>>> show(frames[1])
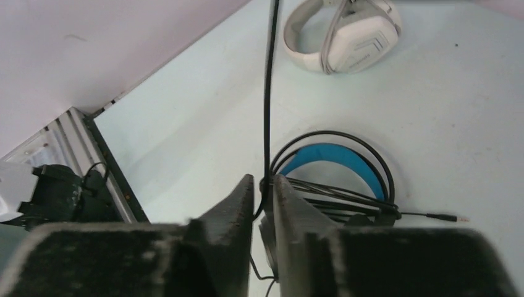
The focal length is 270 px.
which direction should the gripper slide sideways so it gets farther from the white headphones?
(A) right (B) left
B
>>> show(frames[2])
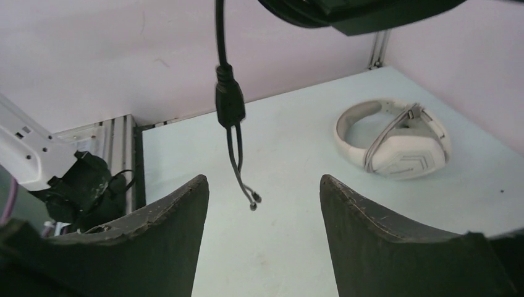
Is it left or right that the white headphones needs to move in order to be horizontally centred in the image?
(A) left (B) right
A
